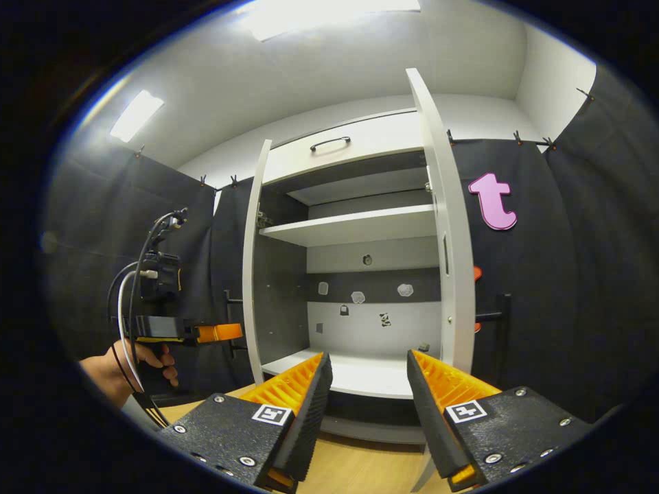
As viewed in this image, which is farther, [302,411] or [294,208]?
[294,208]

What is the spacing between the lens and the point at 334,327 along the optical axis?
750mm

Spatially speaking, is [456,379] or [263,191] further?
[263,191]

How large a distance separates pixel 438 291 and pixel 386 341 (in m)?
0.262

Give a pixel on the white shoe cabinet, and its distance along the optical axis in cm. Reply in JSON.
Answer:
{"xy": [357, 226], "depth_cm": 54.1}

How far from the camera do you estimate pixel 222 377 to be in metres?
0.824

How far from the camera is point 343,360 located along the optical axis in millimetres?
644

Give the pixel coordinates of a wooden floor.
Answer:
(351, 466)

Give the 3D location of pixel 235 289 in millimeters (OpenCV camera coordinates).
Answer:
(-483, 237, 1015)

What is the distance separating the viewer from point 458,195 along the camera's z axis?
0.135 metres

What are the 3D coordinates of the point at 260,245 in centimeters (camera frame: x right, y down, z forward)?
(-21.1, -0.7, 64.4)

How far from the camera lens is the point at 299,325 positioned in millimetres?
761

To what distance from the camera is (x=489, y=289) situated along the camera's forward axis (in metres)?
0.569

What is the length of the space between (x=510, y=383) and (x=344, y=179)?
0.970 metres

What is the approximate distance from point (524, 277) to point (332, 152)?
0.765 m

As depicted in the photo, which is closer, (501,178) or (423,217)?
(423,217)

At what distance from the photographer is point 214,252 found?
1147 mm

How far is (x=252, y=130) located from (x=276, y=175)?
2970 millimetres

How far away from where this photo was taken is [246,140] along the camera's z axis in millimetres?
2686
